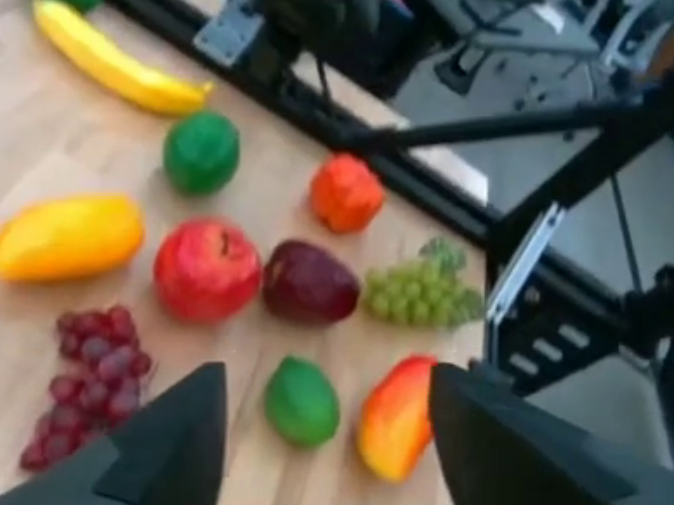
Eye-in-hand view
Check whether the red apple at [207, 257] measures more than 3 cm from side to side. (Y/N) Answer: Y
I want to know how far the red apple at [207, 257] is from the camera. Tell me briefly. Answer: The distance from the camera to the red apple at [207, 257] is 40.0 cm.
